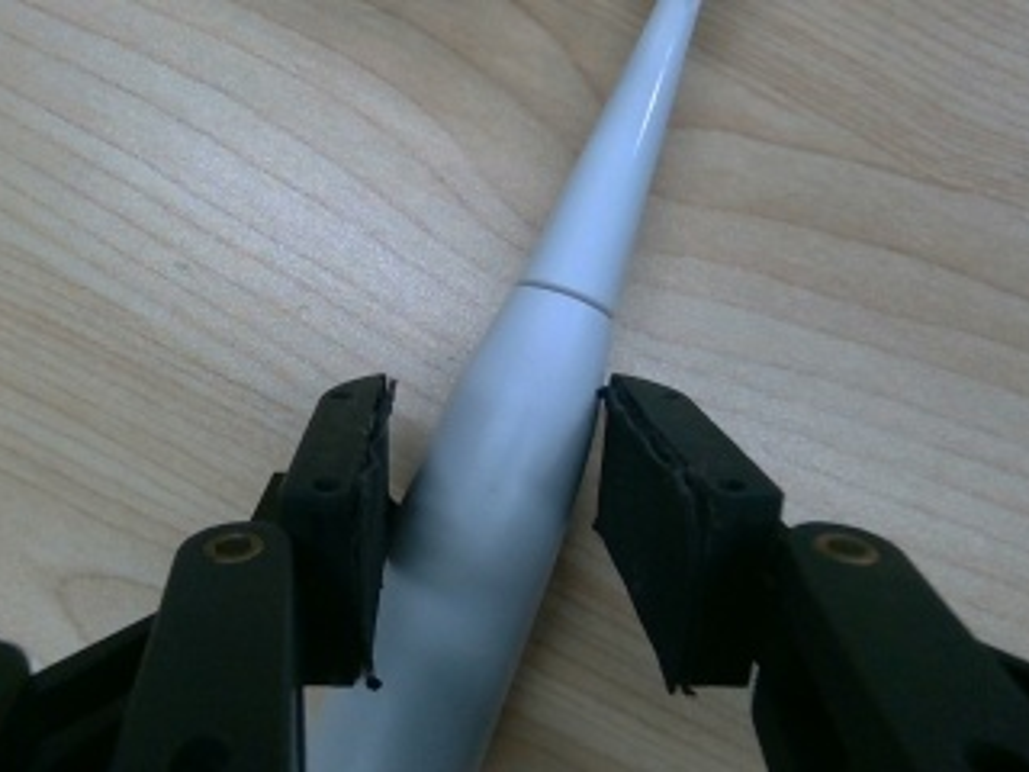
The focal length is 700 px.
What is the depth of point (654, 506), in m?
0.08
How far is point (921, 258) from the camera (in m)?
0.12
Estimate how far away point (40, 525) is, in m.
0.12
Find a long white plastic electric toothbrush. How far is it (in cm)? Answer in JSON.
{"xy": [493, 490], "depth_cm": 8.4}
